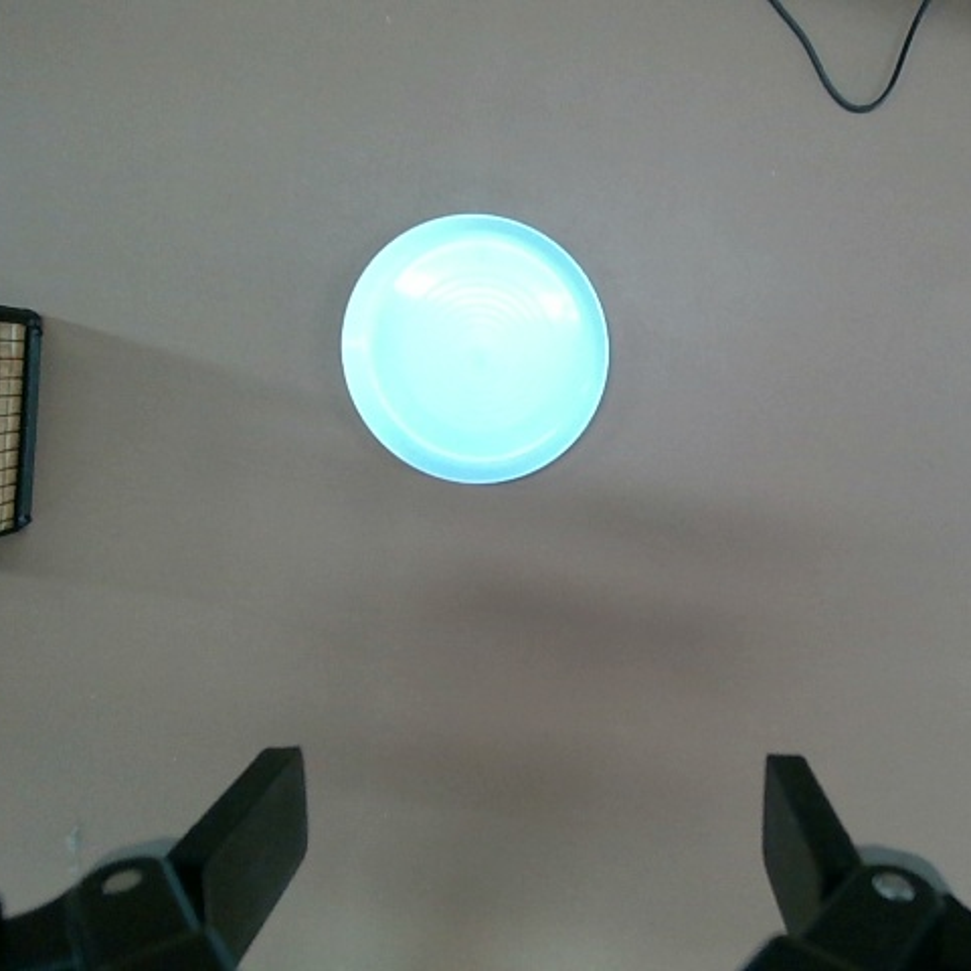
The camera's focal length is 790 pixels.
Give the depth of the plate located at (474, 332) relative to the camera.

around 0.556 m

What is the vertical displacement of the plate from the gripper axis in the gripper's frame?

up by 0.124 m

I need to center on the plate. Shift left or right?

left

